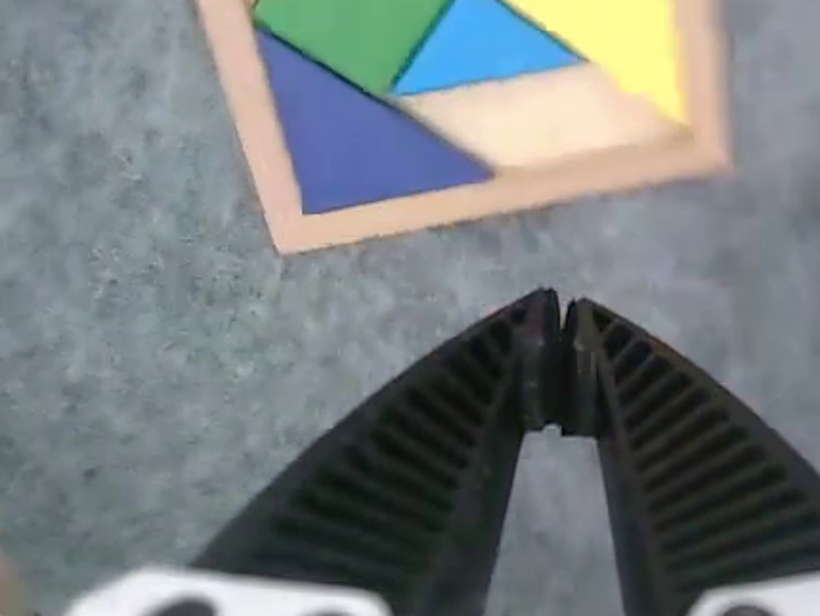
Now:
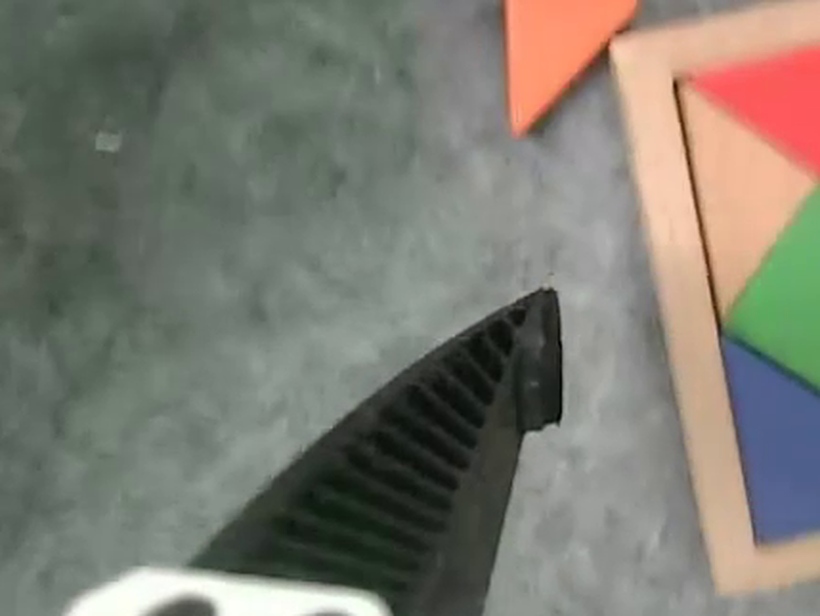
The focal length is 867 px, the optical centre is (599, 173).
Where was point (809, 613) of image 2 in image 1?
[365, 273]
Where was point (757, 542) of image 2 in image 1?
[305, 212]
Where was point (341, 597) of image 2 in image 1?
on the gripper
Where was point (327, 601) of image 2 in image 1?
on the gripper
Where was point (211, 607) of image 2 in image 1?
on the gripper
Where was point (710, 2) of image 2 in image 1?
out of view
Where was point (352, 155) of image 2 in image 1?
out of view
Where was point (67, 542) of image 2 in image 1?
out of view
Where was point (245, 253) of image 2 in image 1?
out of view
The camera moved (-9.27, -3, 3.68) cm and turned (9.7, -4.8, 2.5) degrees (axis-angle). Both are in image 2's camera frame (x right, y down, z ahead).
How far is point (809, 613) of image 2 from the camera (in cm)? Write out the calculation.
In image 1: (365, 273)
Lens distortion: small
Without the rotation = (365, 273) rotated by (-9.7, 4.8, -2.5) degrees = (443, 432)
Disparity in x = 443 - 809 = -366 px
Pixels from centre = 443 - 599 = -156 px
Depth = (focal length · move right - pixels from centre · move ahead) / disparity = (867 · (-9.27) - (-156) · 3.68) / (-366) = (-8037.09 - (-574.08)) / (-366) = -7463.01 / (-366) = 20.4 cm
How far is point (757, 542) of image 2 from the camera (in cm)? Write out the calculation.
In image 1: (305, 212)
Lens distortion: small
Without the rotation = (305, 212) rotated by (-9.7, 4.8, -2.5) degrees = (383, 370)
Disparity in x = 383 - 757 = -374 px
Pixels from centre = 383 - 599 = -216 px
Depth = (focal length · move right - pixels from centre · move ahead) / disparity = (867 · (-9.27) - (-216) · 3.68) / (-374) = (-8037.09 - (-794.88)) / (-374) = -7242.21 / (-374) = 19.4 cm
